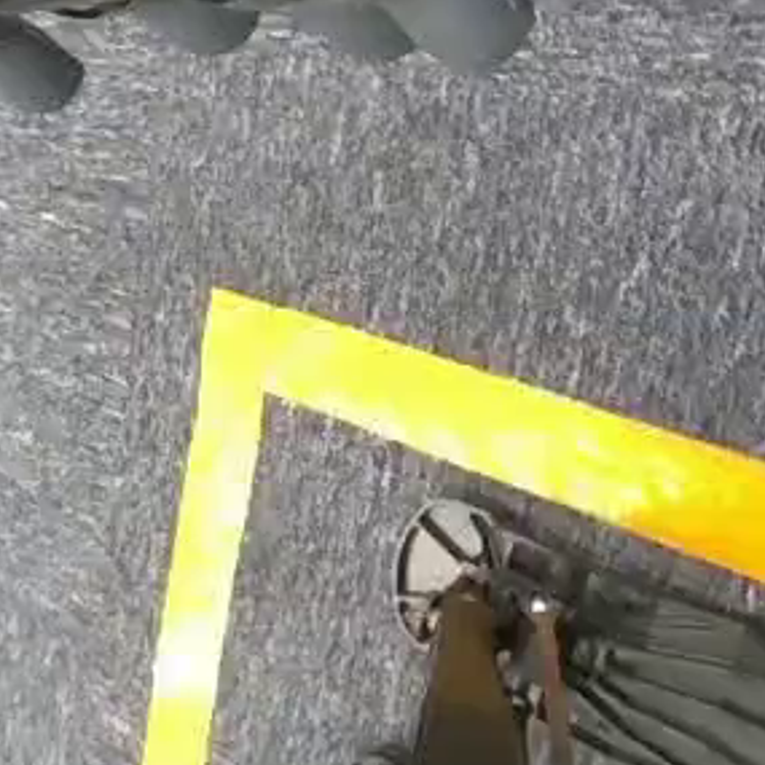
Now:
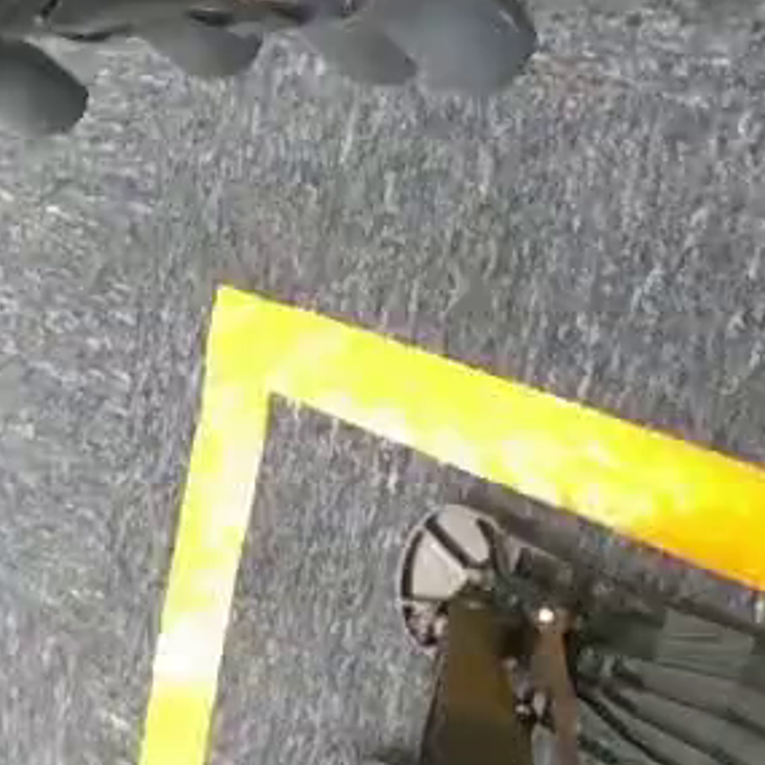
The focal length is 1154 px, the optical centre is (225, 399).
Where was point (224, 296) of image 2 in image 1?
[217, 298]
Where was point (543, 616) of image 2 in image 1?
[537, 608]
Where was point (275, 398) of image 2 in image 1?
[269, 398]
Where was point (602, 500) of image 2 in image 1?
[592, 492]
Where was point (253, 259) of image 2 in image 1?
[246, 261]
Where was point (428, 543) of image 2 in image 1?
[422, 539]
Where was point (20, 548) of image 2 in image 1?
[20, 554]
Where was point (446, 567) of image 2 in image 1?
[441, 562]
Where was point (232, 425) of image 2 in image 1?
[227, 426]
